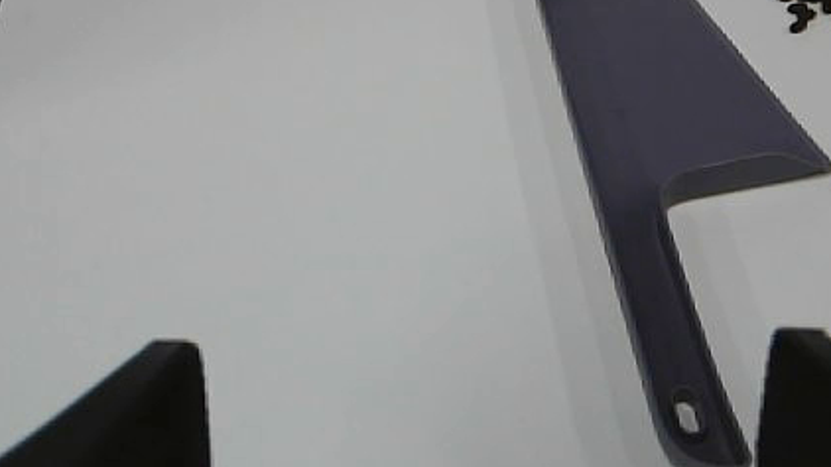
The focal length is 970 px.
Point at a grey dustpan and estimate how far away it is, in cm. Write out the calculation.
Pixel: (672, 95)
Edge pixels: (599, 222), (827, 158)
Apparent size = sqrt((827 - 599)^2 + (222 - 158)^2) = 237 px
Actual size ≈ 11.0 cm
Depth = focal length * actual size / apparent size = 970 * 11.0 / 237 = 45.0 cm
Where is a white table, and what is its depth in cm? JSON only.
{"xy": [284, 170], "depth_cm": 48.9}
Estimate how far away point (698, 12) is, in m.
0.521
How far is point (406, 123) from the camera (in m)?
0.500
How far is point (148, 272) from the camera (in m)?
0.457
